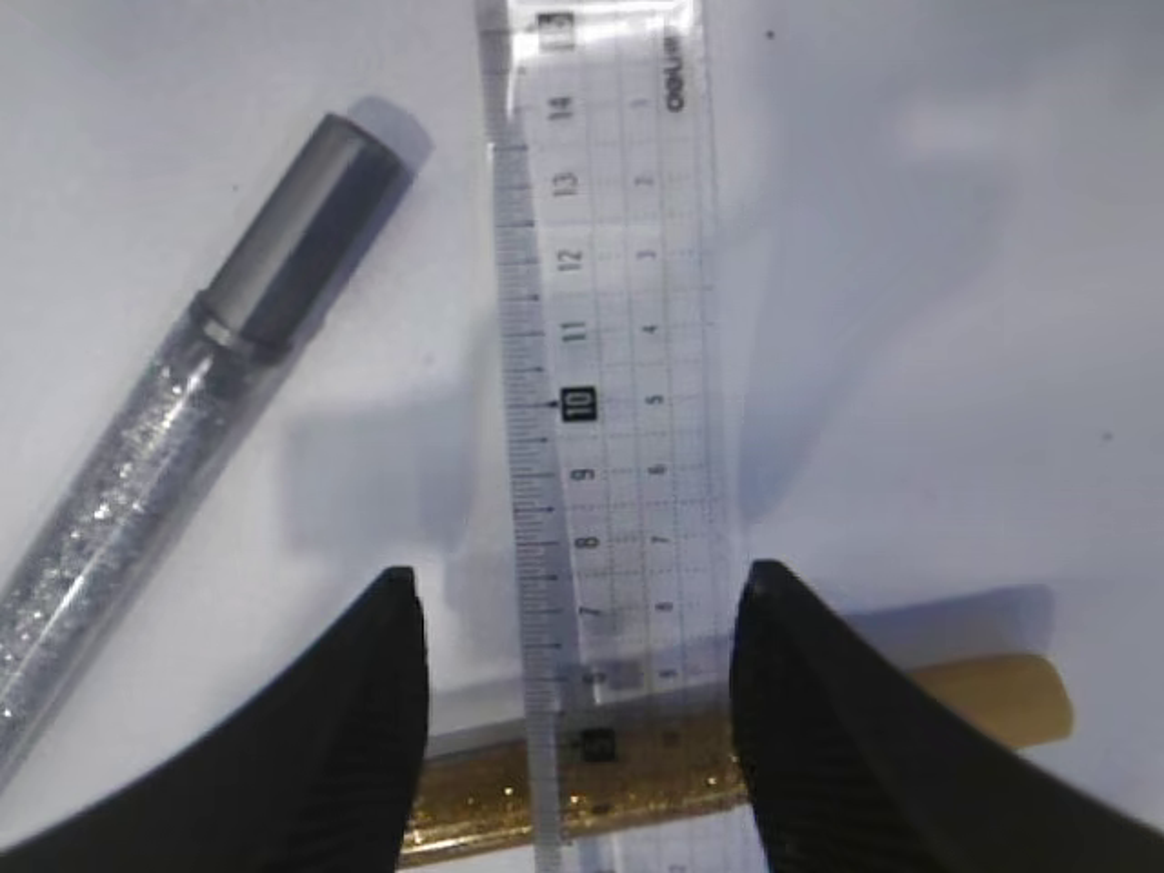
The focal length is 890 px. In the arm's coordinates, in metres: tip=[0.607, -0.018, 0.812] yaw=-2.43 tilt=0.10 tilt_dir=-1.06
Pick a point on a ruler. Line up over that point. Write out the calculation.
Ruler: pixel (610, 364)
Going straight down, the gripper lands at: (573, 538)
Offset right in the image: about 0.006 m
Offset up in the image: about 0.027 m
Image right, in the arm's axes = (cos(yaw), sin(yaw)) = (cos(-2.43), sin(-2.43)) = (-0.757, -0.653)
Image up, in the arm's axes = (-sin(yaw), cos(yaw)) = (0.653, -0.757)
Move = offset right * image right + offset up * image up = 0.006 * (-0.757, -0.653) + 0.027 * (0.653, -0.757) = (0.013, -0.024) m
Target = tip + move = (0.607, -0.018) + (0.013, -0.024) = (0.620, -0.042) m
Distance to move = sqrt(0.013^2 + (-0.024)^2) = 0.027 m
Lined up before the move (within 0.02 m)? 0.027 >= 0.02, so no
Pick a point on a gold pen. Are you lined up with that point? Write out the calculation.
Gold pen: pixel (682, 772)
Going straight down, the gripper lands at: (573, 538)
Offset right in the image: about 0.015 m
Offset up in the image: about -0.031 m
Image right, in the arm's axes = (cos(yaw), sin(yaw)) = (cos(-2.43), sin(-2.43)) = (-0.757, -0.653)
Image up, in the arm's axes = (-sin(yaw), cos(yaw)) = (0.653, -0.757)
Move = offset right * image right + offset up * image up = 0.015 * (-0.757, -0.653) + (-0.031) * (0.653, -0.757) = (-0.032, 0.014) m
Target = tip + move = (0.607, -0.018) + (-0.032, 0.014) = (0.575, -0.004) m
Distance to move = sqrt((-0.032)^2 + 0.014^2) = 0.035 m
Lined up (within 0.02 m)? 0.035 >= 0.02, so no
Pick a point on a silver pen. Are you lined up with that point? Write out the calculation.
Silver pen: pixel (184, 439)
Going straight down, the gripper lands at: (573, 538)
Offset right in the image: about -0.051 m
Offset up in the image: about 0.020 m
Image right, in the arm's axes = (cos(yaw), sin(yaw)) = (cos(-2.43), sin(-2.43)) = (-0.757, -0.653)
Image up, in the arm's axes = (-sin(yaw), cos(yaw)) = (0.653, -0.757)
Move = offset right * image right + offset up * image up = -0.051 * (-0.757, -0.653) + 0.020 * (0.653, -0.757) = (0.052, 0.018) m
Target = tip + move = (0.607, -0.018) + (0.052, 0.018) = (0.659, 0.000) m
Distance to move = sqrt(0.052^2 + 0.018^2) = 0.055 m
Lined up (within 0.02 m)? 0.055 >= 0.02, so no
